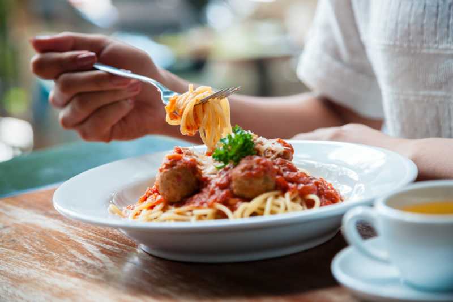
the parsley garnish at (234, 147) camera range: 646mm.
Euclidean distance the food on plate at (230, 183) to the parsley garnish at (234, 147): 28mm.
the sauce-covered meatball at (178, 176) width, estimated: 32mm.
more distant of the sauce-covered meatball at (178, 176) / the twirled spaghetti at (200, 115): The twirled spaghetti.
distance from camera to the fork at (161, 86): 788mm.
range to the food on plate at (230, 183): 638mm.
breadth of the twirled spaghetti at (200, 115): 43mm.
